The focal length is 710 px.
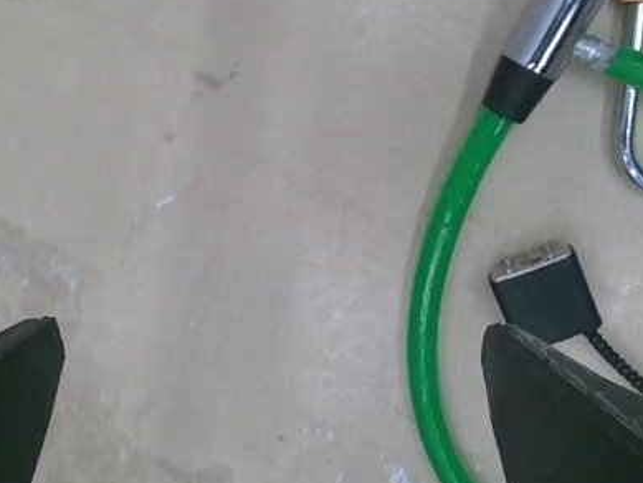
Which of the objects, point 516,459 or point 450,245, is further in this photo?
point 450,245

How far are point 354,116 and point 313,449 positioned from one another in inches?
5.69

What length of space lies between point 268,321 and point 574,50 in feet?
0.522

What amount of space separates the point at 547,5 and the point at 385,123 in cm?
7.2

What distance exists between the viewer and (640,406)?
101 millimetres

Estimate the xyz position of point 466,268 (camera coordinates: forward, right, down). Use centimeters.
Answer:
(28.7, 5.8, 1.1)

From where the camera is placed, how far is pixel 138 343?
310 millimetres

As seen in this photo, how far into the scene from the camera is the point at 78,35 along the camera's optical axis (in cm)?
28.2

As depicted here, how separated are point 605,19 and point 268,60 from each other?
0.127 m

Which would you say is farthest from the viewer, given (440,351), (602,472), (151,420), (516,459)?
(151,420)

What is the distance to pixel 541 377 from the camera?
114 millimetres

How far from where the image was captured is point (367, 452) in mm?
310

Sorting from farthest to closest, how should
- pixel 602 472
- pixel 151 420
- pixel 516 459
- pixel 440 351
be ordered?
pixel 151 420 → pixel 440 351 → pixel 516 459 → pixel 602 472

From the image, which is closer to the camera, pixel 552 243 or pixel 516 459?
pixel 516 459

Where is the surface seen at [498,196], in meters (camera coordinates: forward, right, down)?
(0.280, 0.069, -0.018)

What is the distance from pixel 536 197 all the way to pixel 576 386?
0.182 m

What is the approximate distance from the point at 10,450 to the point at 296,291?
0.181 meters

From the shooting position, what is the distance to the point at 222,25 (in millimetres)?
276

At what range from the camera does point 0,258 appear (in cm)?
30.8

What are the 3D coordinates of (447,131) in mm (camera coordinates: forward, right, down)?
(276, 49, -43)

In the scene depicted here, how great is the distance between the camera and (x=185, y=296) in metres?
0.303

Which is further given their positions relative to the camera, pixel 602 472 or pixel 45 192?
pixel 45 192

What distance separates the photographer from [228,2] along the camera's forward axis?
10.77 inches
